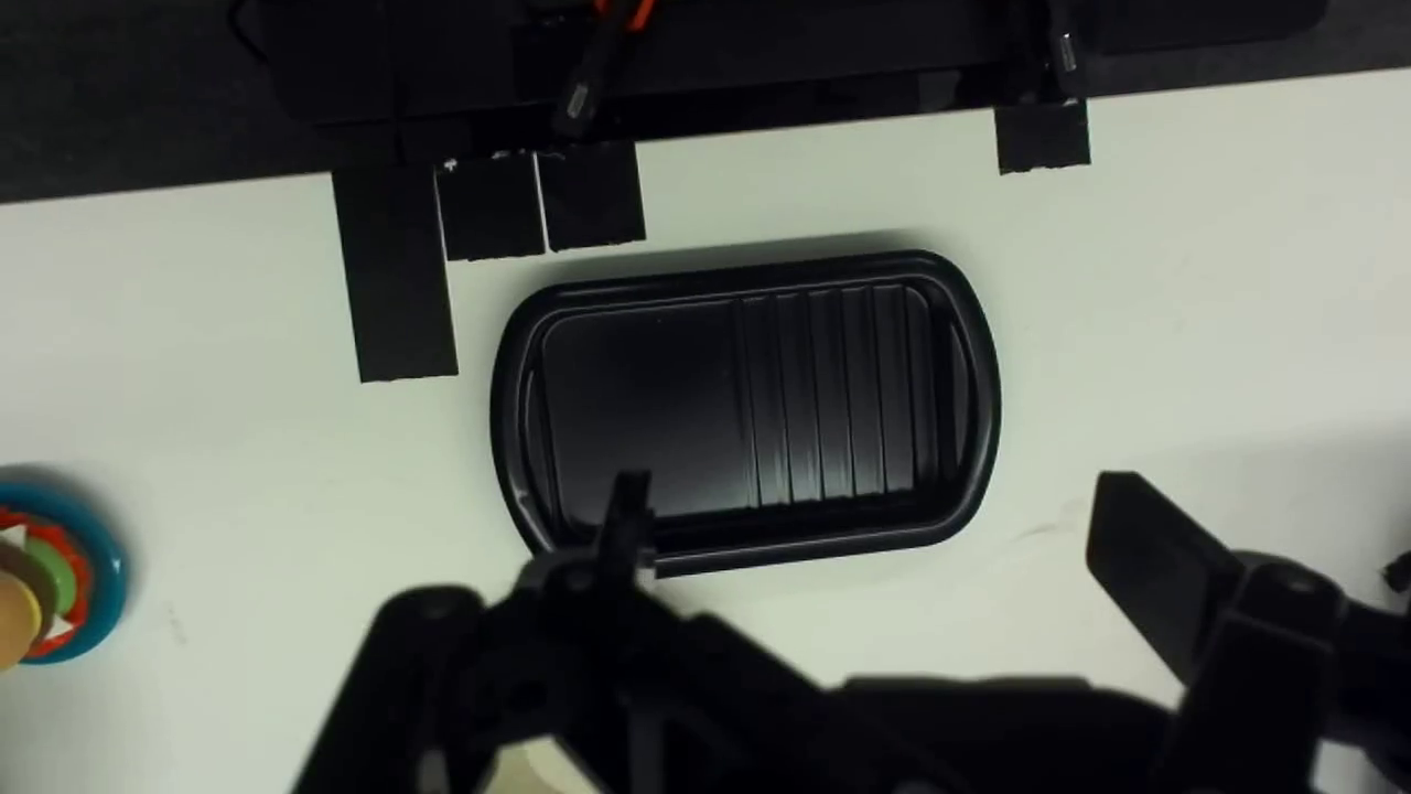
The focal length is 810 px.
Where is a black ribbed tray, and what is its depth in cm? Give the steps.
Pixel: (786, 384)
Edge pixels: (492, 442), (999, 393)
Span in the image = √((999 − 492)² + (442 − 393)²) = 509 px
Real span ≈ 27.0 cm
Distance from the camera = focal length × real span / span in the image = 810 × 27.0 / 509 = 43.0 cm
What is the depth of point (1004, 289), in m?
0.448
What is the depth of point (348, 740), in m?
0.085
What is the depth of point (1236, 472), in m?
0.472
